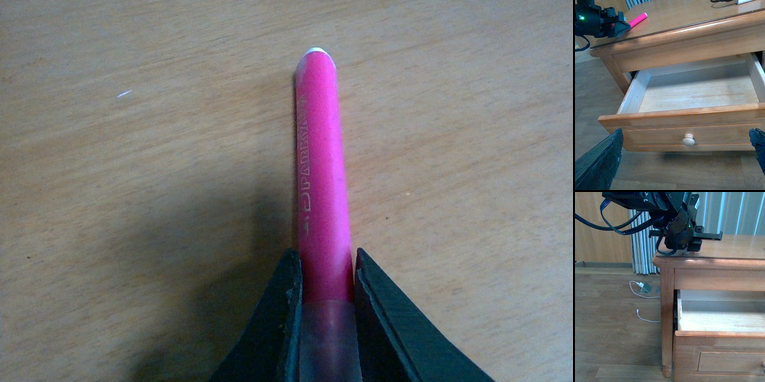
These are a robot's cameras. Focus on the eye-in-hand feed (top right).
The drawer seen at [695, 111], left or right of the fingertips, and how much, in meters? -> Right 0.033 m
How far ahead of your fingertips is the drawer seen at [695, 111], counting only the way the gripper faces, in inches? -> 6.1 in
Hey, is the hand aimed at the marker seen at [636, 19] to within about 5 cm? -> No
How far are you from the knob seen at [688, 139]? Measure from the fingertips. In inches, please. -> 9.1 in
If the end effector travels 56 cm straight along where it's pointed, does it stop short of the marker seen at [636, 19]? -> No
